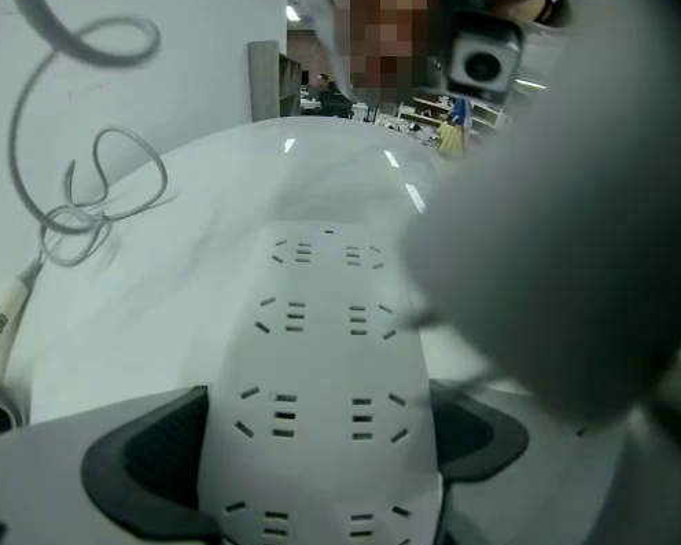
the strip at <320, 339> depth:
9.6 centimetres.
farther one between the spot at pixel <345, 260> and the spot at pixel <260, 176>:
The spot at pixel <260, 176>.
camera-nearest of the spot at pixel <161, 350> and the spot at pixel <183, 306>:
The spot at pixel <161, 350>.
depth of the spot at pixel <249, 256>:
14.6 centimetres.
the strip at <320, 339> to the spot at pixel <161, 350> dist:
9.4 centimetres.
true distance the spot at pixel <183, 306> to the spot at pixel <203, 357>:
4.0 centimetres.
the spot at pixel <202, 253> depth:
14.1 centimetres.
depth at the spot at pixel <203, 357>:
9.3 centimetres.
